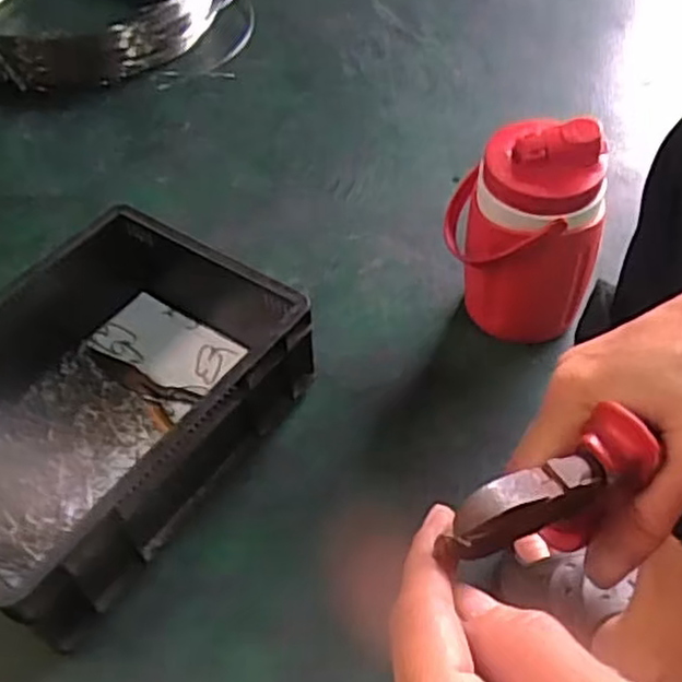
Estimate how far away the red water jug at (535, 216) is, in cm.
75.3
